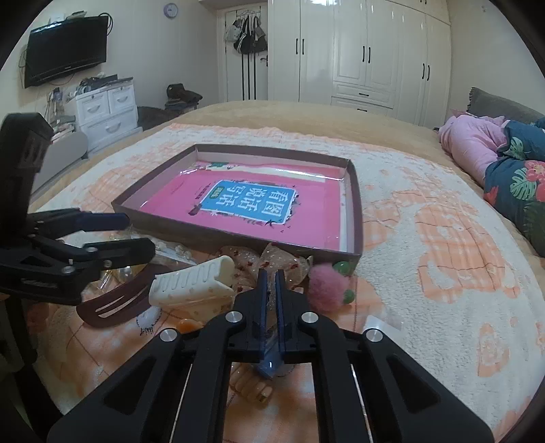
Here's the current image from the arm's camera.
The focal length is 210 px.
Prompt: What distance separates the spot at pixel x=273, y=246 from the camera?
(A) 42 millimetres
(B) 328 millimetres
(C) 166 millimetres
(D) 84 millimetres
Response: C

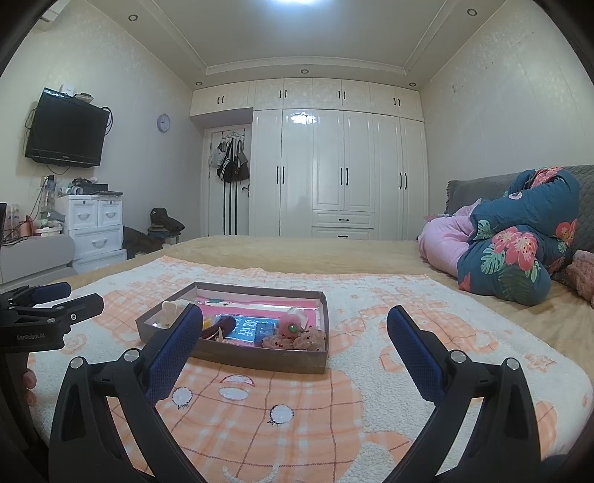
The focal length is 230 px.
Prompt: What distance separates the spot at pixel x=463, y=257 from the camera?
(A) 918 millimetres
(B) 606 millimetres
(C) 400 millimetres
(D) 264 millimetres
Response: B

